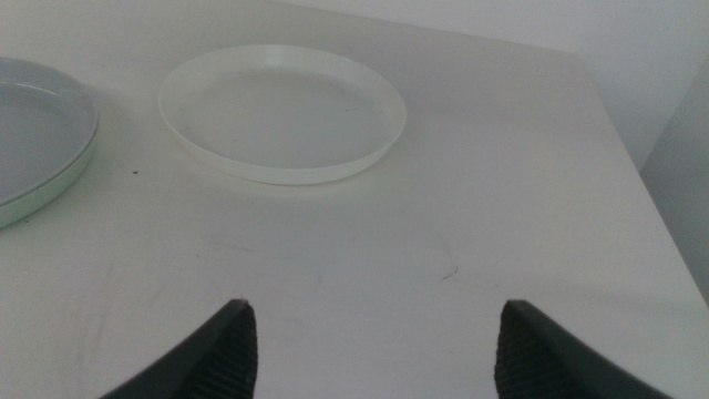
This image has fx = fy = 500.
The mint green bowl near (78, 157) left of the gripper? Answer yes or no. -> Yes.
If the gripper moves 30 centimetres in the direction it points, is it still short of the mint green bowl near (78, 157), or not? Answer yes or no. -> No.
